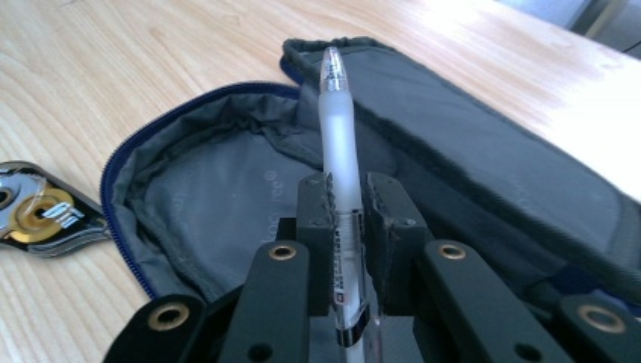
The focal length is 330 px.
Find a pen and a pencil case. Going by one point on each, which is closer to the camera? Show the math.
Pen: pixel (349, 192), depth ~ 9.5 cm
Pencil case: pixel (206, 171), depth ~ 18.3 cm
Compare the depths: 9.5 < 18.3
Closer to the camera: pen
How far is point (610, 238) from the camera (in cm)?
13.6
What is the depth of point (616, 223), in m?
0.15
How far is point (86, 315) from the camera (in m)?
0.16
